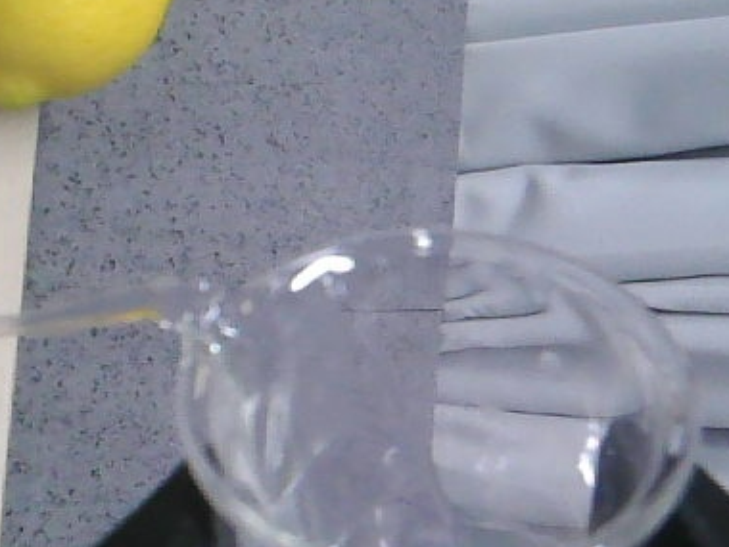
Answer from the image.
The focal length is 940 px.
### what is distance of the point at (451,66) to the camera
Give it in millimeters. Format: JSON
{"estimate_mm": 552}

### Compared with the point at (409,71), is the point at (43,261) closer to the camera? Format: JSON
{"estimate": true}

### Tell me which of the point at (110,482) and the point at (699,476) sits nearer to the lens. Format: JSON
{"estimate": "point at (699,476)"}

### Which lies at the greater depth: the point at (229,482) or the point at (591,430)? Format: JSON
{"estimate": "point at (591,430)"}

